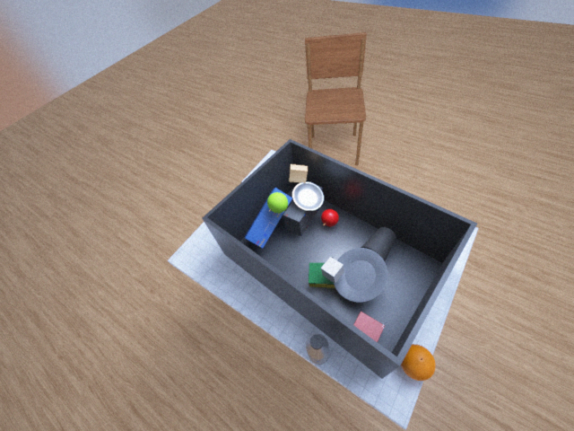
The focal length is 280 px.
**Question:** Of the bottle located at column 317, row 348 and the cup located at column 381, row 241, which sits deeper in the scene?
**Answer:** cup

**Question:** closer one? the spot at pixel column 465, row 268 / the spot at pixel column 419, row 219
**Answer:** spot at pixel column 419, row 219

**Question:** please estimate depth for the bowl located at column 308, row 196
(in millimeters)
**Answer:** 954

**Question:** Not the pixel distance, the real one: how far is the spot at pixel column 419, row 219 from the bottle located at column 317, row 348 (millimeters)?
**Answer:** 452

